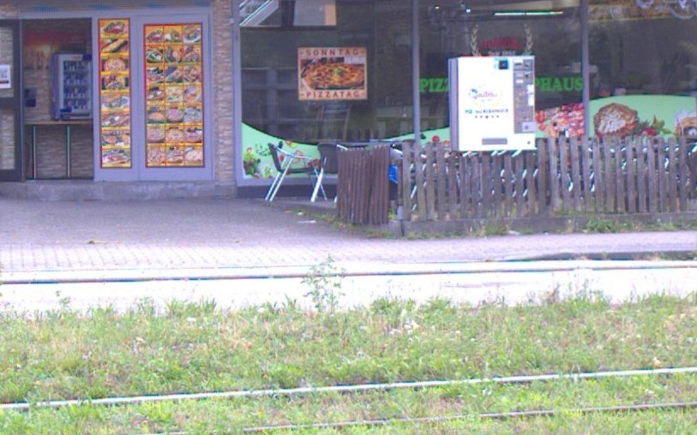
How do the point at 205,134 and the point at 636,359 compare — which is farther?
the point at 205,134

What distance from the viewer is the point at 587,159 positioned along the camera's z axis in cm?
3283

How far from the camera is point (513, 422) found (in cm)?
1307

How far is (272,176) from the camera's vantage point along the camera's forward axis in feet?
121

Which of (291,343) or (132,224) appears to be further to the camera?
(132,224)

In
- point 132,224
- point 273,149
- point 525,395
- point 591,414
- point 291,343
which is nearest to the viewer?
point 591,414

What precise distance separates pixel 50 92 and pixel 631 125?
7.55 meters

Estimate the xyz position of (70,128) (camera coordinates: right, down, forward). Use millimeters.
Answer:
(-3732, -1176, 39313)

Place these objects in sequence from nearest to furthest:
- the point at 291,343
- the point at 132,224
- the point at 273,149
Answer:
1. the point at 291,343
2. the point at 132,224
3. the point at 273,149

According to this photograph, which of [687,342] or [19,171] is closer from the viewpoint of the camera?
[687,342]

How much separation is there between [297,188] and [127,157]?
2518 mm

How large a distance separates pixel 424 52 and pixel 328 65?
6.16 meters

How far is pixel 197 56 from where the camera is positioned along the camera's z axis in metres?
37.2

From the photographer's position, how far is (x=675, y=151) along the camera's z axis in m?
33.2

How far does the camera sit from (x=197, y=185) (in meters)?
36.5

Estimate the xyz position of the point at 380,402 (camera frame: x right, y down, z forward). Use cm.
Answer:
(15, 88, 1421)

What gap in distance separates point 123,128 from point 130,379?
2293cm

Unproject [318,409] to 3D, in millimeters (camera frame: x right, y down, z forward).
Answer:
(-139, 874, 13487)

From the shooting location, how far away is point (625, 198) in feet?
108

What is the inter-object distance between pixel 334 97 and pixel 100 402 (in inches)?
912

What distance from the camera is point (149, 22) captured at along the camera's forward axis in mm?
37473

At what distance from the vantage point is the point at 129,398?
14.4 meters

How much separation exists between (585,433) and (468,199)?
19.6 meters
